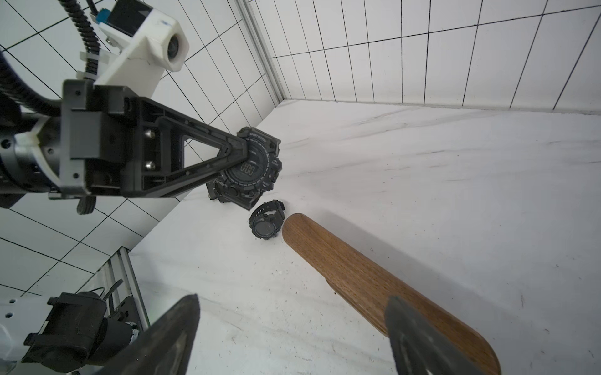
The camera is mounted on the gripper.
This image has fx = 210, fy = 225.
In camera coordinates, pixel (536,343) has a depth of 21 cm.
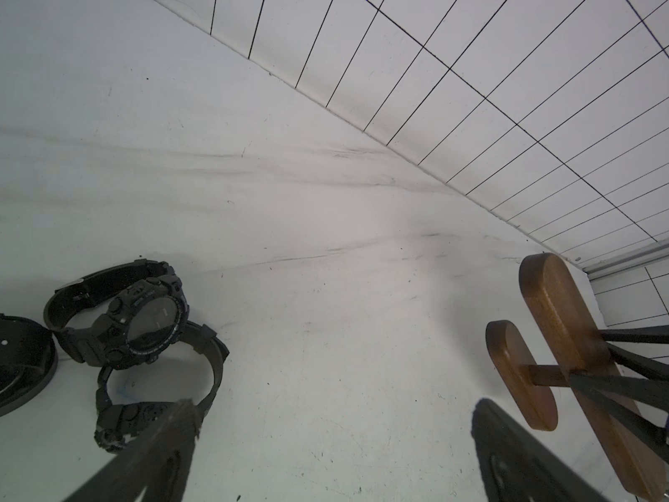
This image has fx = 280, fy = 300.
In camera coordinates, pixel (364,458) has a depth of 26 cm.
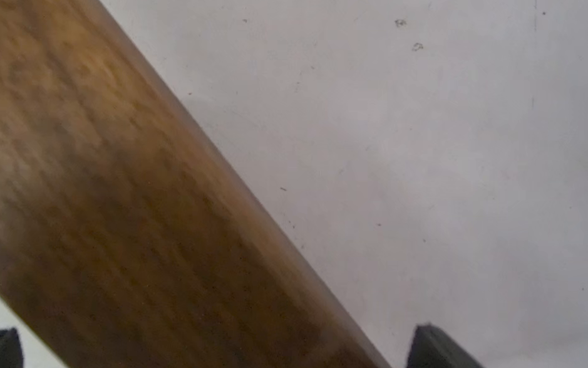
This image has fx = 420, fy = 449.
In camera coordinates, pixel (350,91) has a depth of 18 cm.
